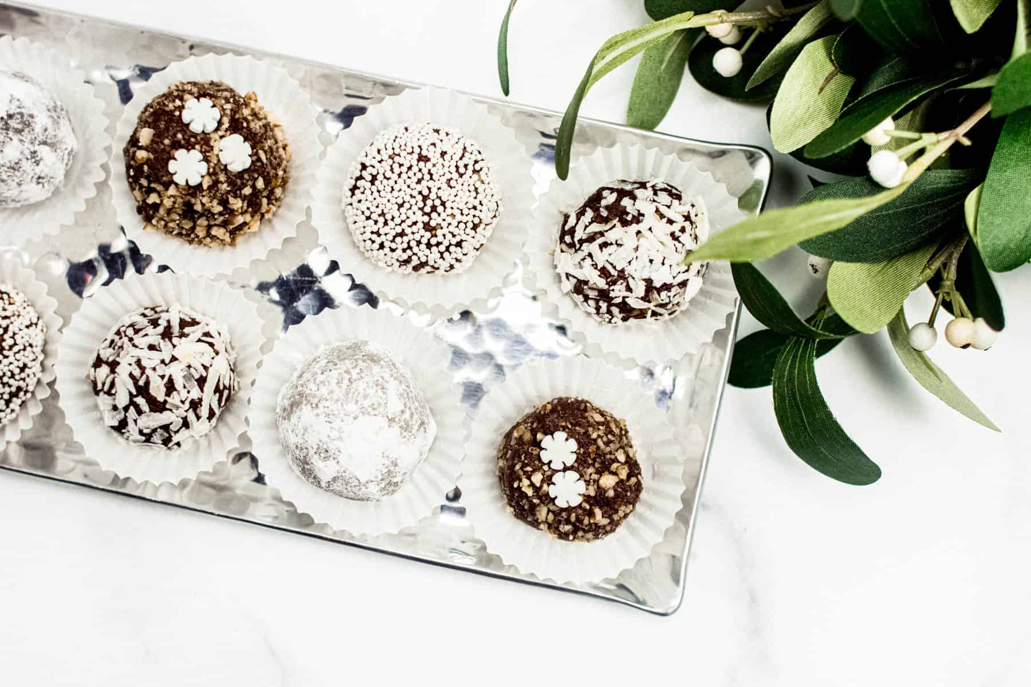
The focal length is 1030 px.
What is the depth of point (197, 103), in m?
0.241
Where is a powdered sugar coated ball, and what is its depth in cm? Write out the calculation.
Location: (354, 420)
Edges: (309, 358), (401, 484)
Span in pixels = sqrt((401 - 309)^2 + (484 - 358)^2) = 156 px
Physical span: about 3.7 cm
Distance = focal length * physical span / span in pixels = 1030 * 3.7 / 156 = 24.4 cm
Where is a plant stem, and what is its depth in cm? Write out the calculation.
Location: (945, 143)
Edges: (902, 181), (991, 103)
Span in pixels = sqrt((991 - 902)^2 + (181 - 103)^2) = 118 px
Physical span: about 2.1 cm
Distance = focal length * physical span / span in pixels = 1030 * 2.1 / 118 = 18.3 cm
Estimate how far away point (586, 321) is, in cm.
25.7
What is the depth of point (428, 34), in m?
0.269
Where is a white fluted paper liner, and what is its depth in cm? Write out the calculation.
Location: (499, 163)
Edges: (406, 91), (456, 311)
Span in pixels = sqrt((456 - 406)^2 + (311 - 91)^2) = 226 px
Physical span: about 5.6 cm
Distance = focal length * physical span / span in pixels = 1030 * 5.6 / 226 = 25.5 cm
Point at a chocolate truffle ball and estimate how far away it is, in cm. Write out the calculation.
Location: (207, 164)
Edges: (145, 106), (265, 217)
Span in pixels = sqrt((265 - 145)^2 + (217 - 106)^2) = 163 px
Physical span: about 3.9 cm
Distance = focal length * physical span / span in pixels = 1030 * 3.9 / 163 = 24.6 cm
